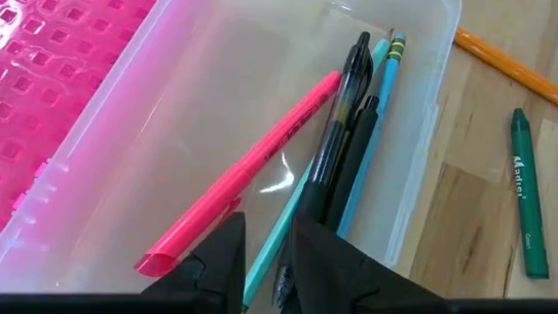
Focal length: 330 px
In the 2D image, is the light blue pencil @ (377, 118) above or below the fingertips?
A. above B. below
A
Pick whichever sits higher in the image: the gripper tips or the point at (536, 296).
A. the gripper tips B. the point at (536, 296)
A
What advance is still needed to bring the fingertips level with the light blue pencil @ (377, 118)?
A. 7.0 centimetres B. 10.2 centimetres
A
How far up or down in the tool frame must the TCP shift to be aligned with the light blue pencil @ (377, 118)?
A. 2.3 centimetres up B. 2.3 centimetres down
A
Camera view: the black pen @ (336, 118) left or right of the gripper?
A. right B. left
A
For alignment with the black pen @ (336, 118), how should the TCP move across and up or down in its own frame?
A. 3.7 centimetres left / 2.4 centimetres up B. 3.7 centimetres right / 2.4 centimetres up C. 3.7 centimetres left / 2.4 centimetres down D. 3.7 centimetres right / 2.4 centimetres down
B
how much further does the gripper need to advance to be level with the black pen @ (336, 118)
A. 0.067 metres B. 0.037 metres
A
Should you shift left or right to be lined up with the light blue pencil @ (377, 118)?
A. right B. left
A
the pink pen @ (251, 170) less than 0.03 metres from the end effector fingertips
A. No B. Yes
A
